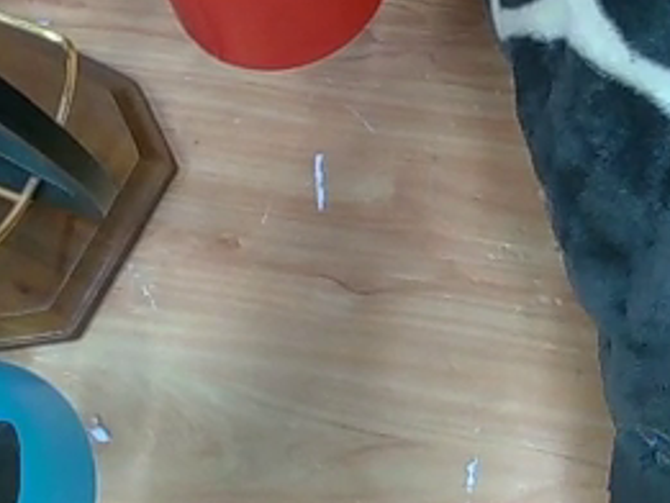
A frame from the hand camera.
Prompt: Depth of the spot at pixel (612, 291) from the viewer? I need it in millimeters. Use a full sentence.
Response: From the look of it, the spot at pixel (612, 291) is 299 millimeters from the camera.

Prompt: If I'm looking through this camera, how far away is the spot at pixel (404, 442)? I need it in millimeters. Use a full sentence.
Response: The depth at the spot at pixel (404, 442) is 412 millimeters.

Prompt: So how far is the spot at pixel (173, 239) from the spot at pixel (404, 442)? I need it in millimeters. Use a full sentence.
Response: The direct distance between the spot at pixel (173, 239) and the spot at pixel (404, 442) works out to 135 millimeters.

